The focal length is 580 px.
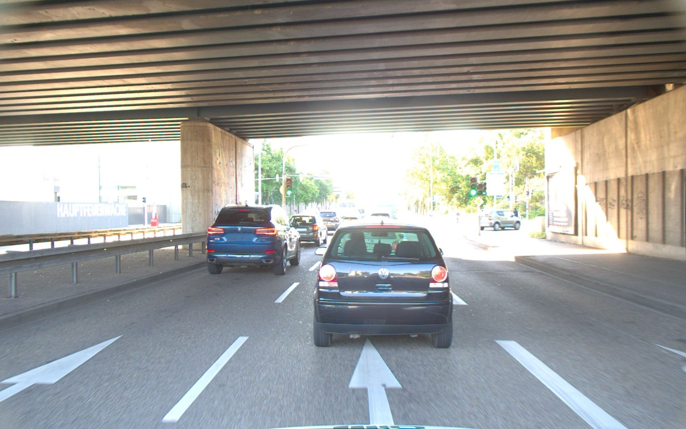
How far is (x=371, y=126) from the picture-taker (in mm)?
26606

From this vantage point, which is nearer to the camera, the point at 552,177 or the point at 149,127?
the point at 149,127

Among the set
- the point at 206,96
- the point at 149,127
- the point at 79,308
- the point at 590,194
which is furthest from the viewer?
the point at 149,127

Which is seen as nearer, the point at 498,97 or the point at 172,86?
the point at 172,86

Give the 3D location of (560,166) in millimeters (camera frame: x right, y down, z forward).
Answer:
(8934, -1810, 24387)

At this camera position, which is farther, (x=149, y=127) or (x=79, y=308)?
(x=149, y=127)

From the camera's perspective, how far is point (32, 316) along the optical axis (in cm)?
817

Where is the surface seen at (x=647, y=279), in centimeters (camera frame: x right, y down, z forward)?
(626, 136, 1208)

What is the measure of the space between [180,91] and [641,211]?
1499cm

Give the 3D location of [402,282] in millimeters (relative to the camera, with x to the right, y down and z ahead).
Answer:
(569, 718, 6056)

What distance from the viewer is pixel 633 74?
16.4 metres

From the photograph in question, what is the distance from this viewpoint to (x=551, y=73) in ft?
52.8

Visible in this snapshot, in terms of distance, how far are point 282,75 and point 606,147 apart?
12.4 metres

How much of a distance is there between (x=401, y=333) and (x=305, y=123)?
65.1 ft

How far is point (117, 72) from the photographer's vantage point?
15.2 metres

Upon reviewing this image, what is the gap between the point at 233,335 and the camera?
7317 mm

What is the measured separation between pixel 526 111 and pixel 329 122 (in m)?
8.12

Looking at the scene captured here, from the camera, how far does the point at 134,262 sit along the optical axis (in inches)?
641

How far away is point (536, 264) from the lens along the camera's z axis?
17183 millimetres

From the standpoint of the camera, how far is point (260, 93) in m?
18.5

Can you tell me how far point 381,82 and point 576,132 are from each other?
11.3 metres

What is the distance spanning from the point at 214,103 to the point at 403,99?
269 inches

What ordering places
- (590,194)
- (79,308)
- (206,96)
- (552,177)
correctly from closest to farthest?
(79,308)
(206,96)
(590,194)
(552,177)
